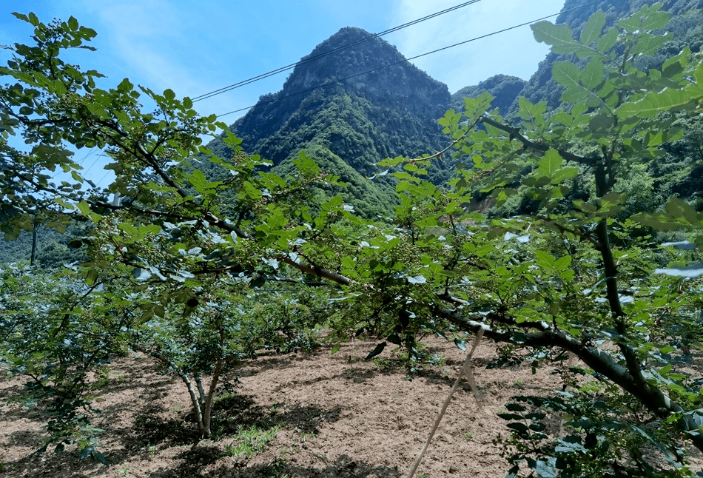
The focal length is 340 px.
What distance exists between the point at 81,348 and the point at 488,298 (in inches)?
154

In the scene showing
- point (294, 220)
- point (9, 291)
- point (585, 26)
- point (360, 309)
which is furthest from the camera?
point (9, 291)

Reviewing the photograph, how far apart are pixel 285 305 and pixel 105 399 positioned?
15.8 feet

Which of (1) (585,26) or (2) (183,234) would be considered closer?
(1) (585,26)

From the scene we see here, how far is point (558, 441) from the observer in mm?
1112

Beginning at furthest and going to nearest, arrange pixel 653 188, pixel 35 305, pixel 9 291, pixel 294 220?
1. pixel 653 188
2. pixel 9 291
3. pixel 35 305
4. pixel 294 220

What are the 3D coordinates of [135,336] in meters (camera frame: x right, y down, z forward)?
(-2.71, 1.22, 4.27)

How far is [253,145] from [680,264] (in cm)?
7080

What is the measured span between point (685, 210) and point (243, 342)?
5.75 m

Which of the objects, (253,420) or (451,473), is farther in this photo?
(253,420)

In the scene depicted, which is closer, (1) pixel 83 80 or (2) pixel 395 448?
(1) pixel 83 80

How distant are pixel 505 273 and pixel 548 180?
0.32m

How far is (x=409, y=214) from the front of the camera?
59.2 inches

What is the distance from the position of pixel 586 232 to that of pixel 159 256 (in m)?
1.50

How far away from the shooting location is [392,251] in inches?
48.6

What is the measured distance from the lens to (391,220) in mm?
1809

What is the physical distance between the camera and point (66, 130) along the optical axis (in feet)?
5.85

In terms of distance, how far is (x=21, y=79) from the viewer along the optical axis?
56.1 inches

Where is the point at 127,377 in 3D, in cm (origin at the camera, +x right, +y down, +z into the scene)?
(-532, 330, 809)

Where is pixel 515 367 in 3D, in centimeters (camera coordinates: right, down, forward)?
(321, 251, 667)

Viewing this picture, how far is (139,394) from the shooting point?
707 cm

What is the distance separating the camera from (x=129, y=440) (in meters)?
5.11

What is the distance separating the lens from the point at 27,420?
20.0ft
